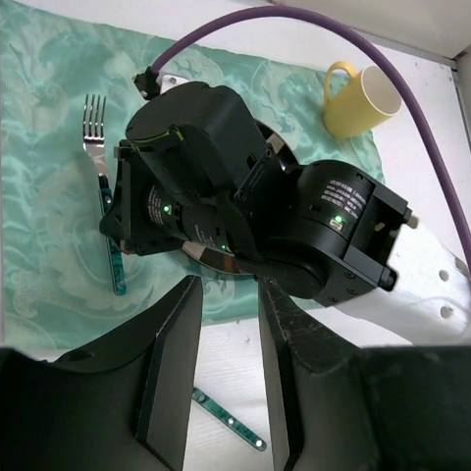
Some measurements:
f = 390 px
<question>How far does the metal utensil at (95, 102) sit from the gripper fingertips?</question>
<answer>393 mm</answer>
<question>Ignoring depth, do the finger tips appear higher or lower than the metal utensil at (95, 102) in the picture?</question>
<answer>lower</answer>
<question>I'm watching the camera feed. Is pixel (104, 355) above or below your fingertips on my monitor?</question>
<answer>below</answer>
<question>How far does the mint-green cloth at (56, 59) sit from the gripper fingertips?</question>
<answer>433 mm</answer>
